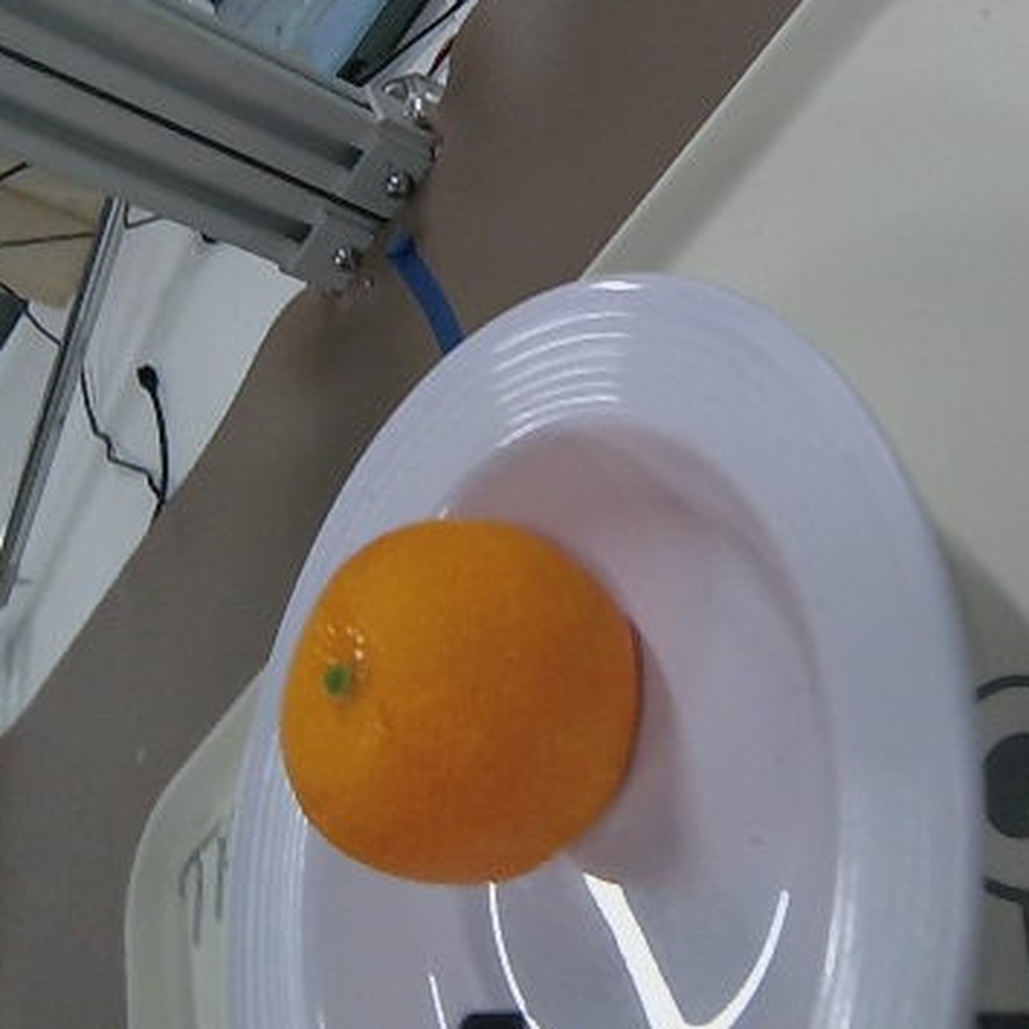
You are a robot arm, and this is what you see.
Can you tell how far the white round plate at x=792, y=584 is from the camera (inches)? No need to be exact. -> 7 inches
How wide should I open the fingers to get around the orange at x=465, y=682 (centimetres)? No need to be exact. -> 5 centimetres
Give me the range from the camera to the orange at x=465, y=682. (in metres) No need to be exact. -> 0.19 metres
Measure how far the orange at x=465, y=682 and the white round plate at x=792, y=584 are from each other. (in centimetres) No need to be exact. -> 5 centimetres
